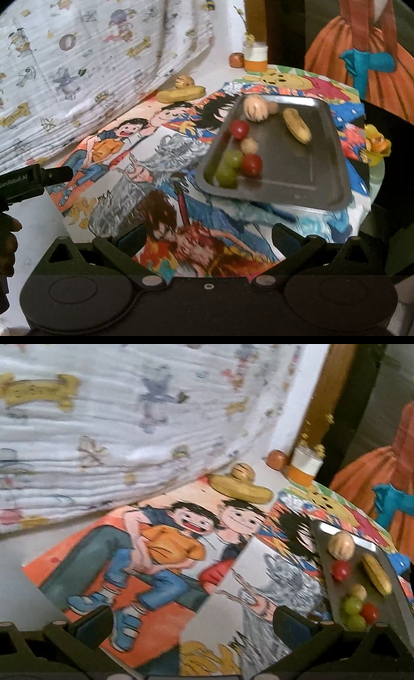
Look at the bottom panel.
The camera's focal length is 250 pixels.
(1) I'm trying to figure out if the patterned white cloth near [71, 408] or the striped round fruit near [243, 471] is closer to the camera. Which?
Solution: the patterned white cloth
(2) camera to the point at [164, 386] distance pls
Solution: about 22.7 centimetres
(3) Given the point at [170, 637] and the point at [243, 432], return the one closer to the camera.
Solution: the point at [170, 637]
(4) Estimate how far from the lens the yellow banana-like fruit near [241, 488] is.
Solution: about 44.4 centimetres
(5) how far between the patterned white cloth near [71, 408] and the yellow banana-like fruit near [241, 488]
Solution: about 33.0 centimetres
